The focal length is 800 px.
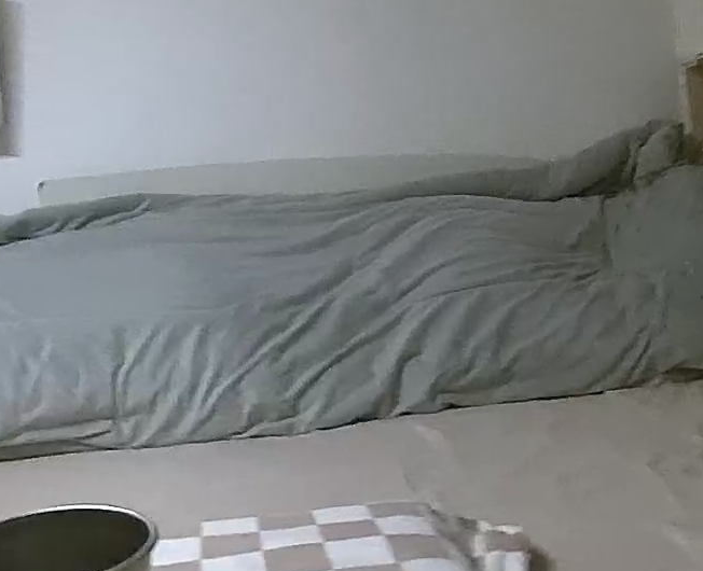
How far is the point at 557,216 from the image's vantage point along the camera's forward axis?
1.500 metres

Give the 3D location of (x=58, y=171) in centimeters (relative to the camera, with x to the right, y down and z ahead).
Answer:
(-54.5, -23.5, 146.1)

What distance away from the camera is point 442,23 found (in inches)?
62.97

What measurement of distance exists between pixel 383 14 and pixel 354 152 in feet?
0.981

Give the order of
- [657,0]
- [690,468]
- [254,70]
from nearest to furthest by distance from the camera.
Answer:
[690,468], [254,70], [657,0]

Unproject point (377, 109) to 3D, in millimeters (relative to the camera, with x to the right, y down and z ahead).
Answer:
(59, -354, 1583)

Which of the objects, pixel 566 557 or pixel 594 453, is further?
pixel 594 453

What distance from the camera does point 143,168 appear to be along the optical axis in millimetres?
1495

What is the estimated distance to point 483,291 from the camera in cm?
127.4

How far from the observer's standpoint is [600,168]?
161.8 cm

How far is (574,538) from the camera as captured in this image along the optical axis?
68.6 centimetres

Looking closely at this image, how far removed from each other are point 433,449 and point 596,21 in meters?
1.147

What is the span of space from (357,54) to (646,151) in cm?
62.7

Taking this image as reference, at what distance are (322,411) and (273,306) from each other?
0.185 metres

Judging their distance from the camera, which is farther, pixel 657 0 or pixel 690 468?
pixel 657 0

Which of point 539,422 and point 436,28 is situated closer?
point 539,422

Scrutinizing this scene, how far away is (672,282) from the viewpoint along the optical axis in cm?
131.4

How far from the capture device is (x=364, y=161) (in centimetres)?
156.5

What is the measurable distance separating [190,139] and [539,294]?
70.8 centimetres

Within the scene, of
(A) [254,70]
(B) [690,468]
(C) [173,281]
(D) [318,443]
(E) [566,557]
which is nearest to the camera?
(E) [566,557]

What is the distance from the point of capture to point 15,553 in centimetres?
28.6

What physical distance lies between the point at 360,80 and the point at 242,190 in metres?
0.329

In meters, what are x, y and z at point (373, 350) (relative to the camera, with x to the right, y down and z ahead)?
(0.033, 0.097, 1.199)
